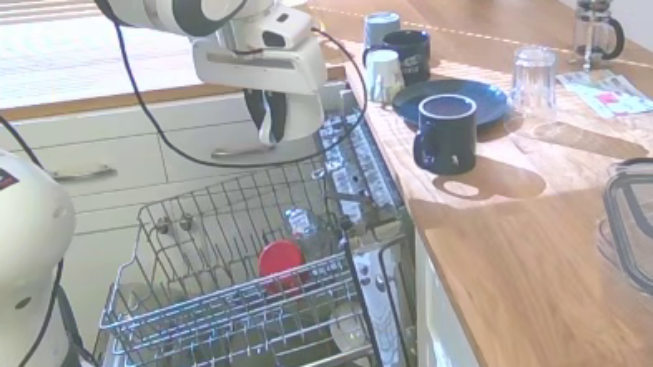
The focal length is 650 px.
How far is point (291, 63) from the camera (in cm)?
86.3
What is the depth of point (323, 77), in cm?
87.8
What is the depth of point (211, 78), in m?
0.93
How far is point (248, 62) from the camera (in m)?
0.89
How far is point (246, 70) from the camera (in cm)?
89.8
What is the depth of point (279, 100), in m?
0.93
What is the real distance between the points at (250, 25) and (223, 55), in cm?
9.4
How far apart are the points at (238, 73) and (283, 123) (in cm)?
10.5
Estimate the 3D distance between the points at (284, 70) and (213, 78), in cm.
12.6
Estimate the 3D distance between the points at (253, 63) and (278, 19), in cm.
8.0
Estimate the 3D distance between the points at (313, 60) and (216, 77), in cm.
16.1
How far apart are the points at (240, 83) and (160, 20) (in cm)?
19.4
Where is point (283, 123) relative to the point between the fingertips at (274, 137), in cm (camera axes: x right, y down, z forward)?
1.4, -2.1, -1.4
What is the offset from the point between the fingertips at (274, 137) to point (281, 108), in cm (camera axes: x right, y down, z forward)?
1.4, -4.3, -3.4
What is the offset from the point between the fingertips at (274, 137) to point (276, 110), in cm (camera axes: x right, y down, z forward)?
0.9, -4.1, -4.7
